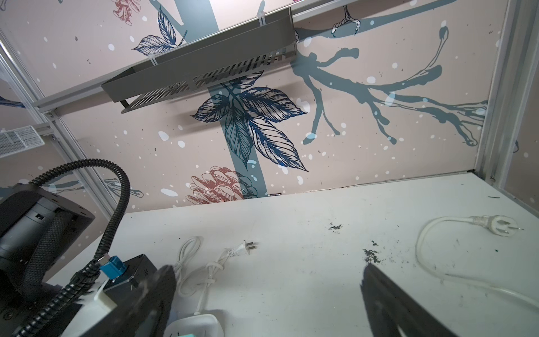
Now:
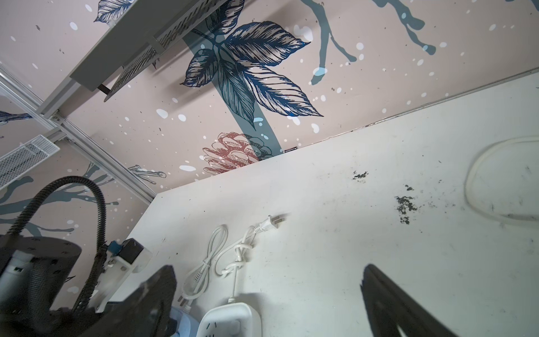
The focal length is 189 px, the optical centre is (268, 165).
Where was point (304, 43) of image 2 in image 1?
[302, 112]
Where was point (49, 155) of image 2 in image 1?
[29, 147]
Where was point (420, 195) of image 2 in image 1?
[382, 251]
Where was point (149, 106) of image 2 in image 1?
[153, 127]
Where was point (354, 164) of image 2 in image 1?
[331, 217]
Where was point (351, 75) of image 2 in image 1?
[334, 144]
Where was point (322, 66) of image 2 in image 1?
[313, 132]
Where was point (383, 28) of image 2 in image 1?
[361, 117]
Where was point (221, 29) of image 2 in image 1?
[240, 85]
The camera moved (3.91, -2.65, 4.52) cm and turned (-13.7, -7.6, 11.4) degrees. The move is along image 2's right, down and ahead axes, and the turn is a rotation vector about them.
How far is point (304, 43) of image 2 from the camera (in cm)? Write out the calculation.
In image 1: (302, 112)
Lens distortion: small, but non-square pixels can throw off triangulation
Depth by eye ≈ 40.1 cm
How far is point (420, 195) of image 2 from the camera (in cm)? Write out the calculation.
In image 1: (382, 251)
Lens distortion: small, but non-square pixels can throw off triangulation
Depth by eye ≈ 28.9 cm
